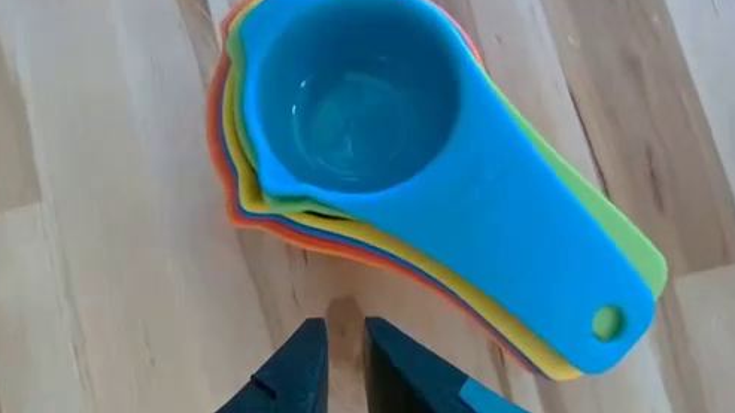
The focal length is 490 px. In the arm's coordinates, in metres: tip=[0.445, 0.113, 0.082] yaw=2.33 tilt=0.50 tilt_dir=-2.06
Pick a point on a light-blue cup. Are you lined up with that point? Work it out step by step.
Light-blue cup: pixel (385, 133)
Spot straight below the gripper: (366, 327)
Gap right in the image ≈ 0.008 m
Gap up in the image ≈ 0.058 m
Image right, in the arm's axes = (cos(yaw), sin(yaw)) = (cos(2.33), sin(2.33)) = (-0.688, 0.725)
Image up, in the arm's axes = (-sin(yaw), cos(yaw)) = (-0.725, -0.688)
Move = gap right · image right + gap up · image up = 0.008 · (-0.688, 0.725) + 0.058 · (-0.725, -0.688) = (-0.048, -0.034) m
New position = tip + move = (0.445, 0.113) + (-0.048, -0.034) = (0.397, 0.079) m
Length of the move = √((-0.048)² + (-0.034)²) = 0.059 m
Lined up (within 0.02 m)? 0.059 ≥ 0.02, so no
